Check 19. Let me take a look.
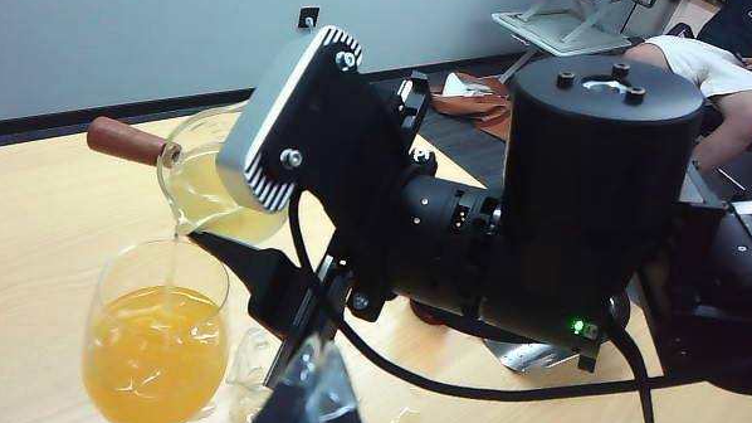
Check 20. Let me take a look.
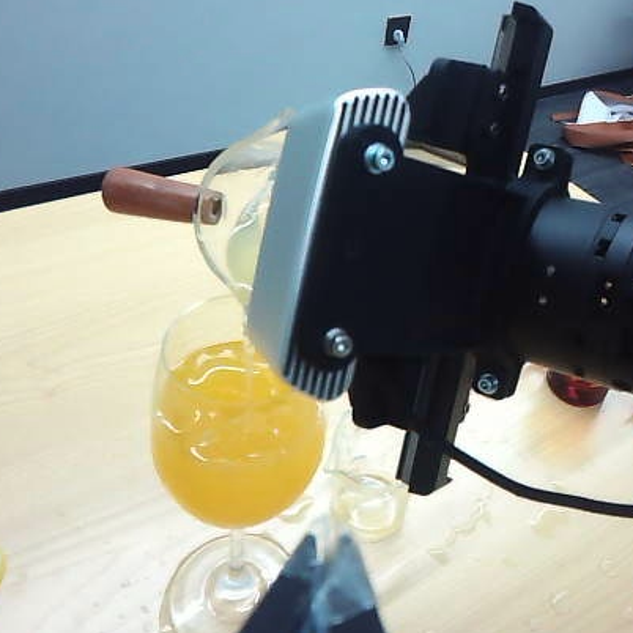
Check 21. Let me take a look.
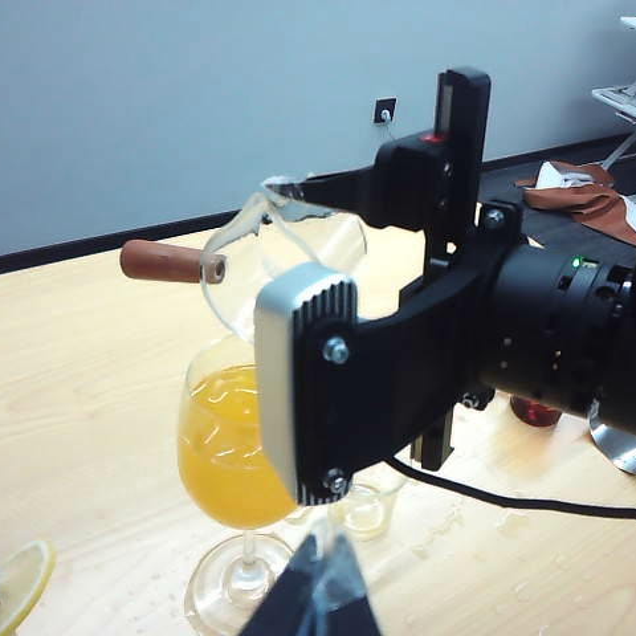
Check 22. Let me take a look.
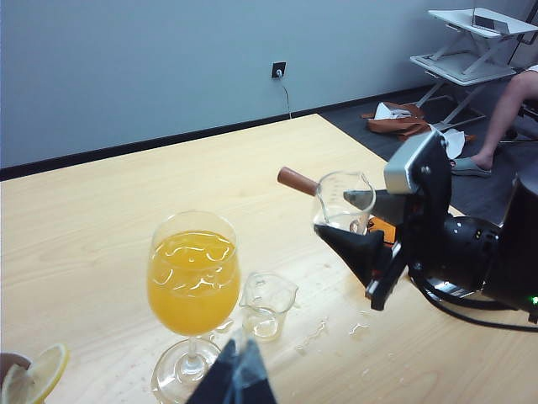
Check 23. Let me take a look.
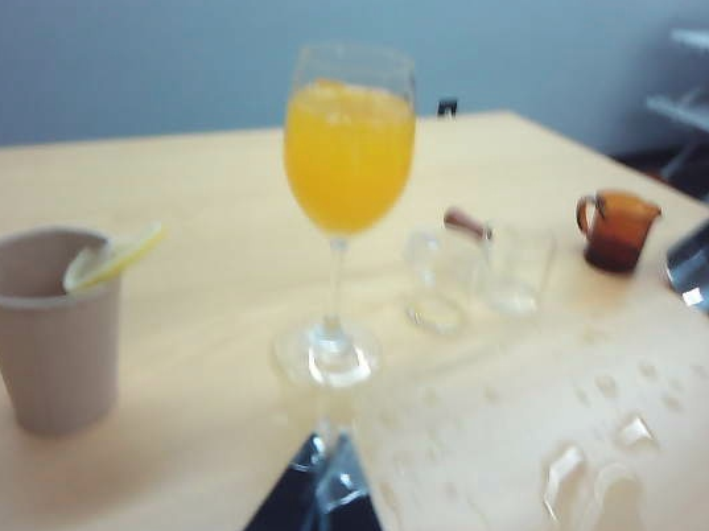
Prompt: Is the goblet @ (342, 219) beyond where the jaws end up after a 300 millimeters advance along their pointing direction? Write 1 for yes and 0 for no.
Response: 0

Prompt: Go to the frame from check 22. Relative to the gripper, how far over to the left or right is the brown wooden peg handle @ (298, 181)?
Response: right: 29 millimeters

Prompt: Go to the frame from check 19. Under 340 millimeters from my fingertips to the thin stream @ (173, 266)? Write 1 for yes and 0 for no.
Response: 1

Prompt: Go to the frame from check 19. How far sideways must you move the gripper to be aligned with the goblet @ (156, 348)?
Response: left: 98 millimeters

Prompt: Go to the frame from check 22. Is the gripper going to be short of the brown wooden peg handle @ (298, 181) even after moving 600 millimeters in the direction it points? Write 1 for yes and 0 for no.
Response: 0

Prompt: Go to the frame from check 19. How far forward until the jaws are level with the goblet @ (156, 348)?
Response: 135 millimeters

